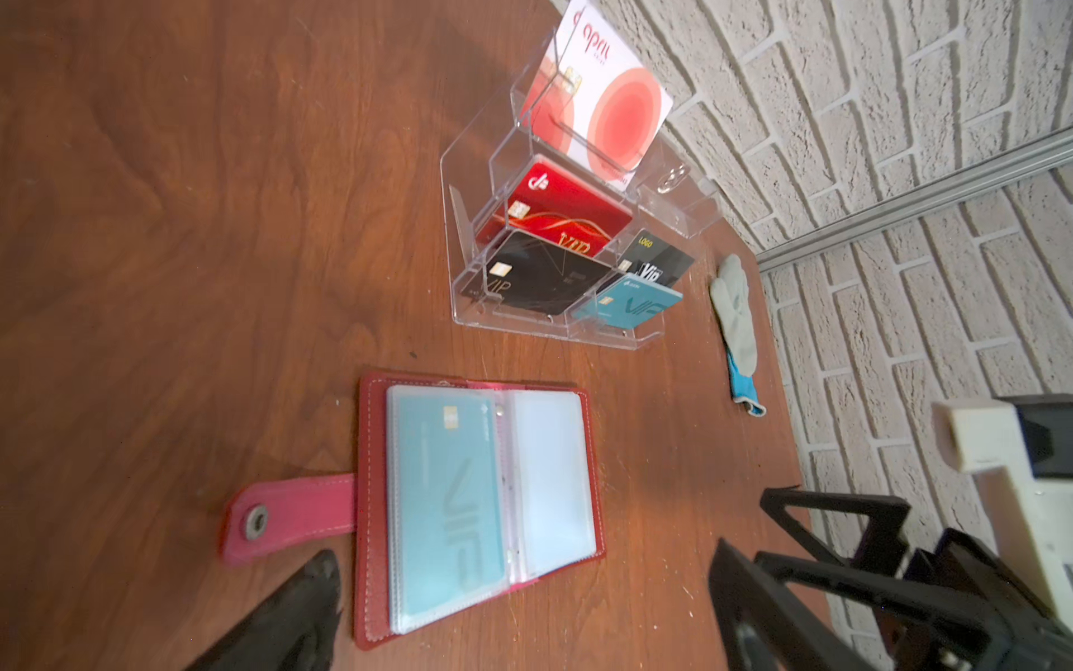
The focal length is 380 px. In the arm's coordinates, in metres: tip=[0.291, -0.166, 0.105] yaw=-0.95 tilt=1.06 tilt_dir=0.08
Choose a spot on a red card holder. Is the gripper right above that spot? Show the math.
Red card holder: pixel (372, 522)
Where the gripper would land: (378, 546)
Error right in the picture ≈ -0.004 m
Error up in the picture ≈ 0.009 m
Picture right, in the arm's axes = (cos(yaw), sin(yaw)) = (cos(-0.95), sin(-0.95)) = (0.582, -0.813)
Picture up, in the arm's axes = (-sin(yaw), cos(yaw)) = (0.813, 0.582)
Move = error right * picture right + error up * picture up = -0.004 * (0.582, -0.813) + 0.009 * (0.813, 0.582) = (0.005, 0.008) m
Goal = tip + move = (0.291, -0.166) + (0.005, 0.008) = (0.296, -0.158) m
Length of the move = sqrt(0.005^2 + 0.008^2) = 0.009 m
Lined up (within 0.02 m)? 0.009 < 0.02, so yes
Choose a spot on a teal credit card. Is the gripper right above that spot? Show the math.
Teal credit card: pixel (447, 511)
Where the gripper would land: (378, 546)
Error right in the picture ≈ 0.030 m
Error up in the picture ≈ 0.012 m
Picture right, in the arm's axes = (cos(yaw), sin(yaw)) = (cos(-0.95), sin(-0.95)) = (0.582, -0.813)
Picture up, in the arm's axes = (-sin(yaw), cos(yaw)) = (0.813, 0.582)
Move = error right * picture right + error up * picture up = 0.030 * (0.582, -0.813) + 0.012 * (0.813, 0.582) = (0.027, -0.017) m
Goal = tip + move = (0.291, -0.166) + (0.027, -0.017) = (0.318, -0.183) m
Length of the move = sqrt(0.027^2 + (-0.017)^2) = 0.032 m
Lined up (within 0.02 m)? 0.032 >= 0.02, so no
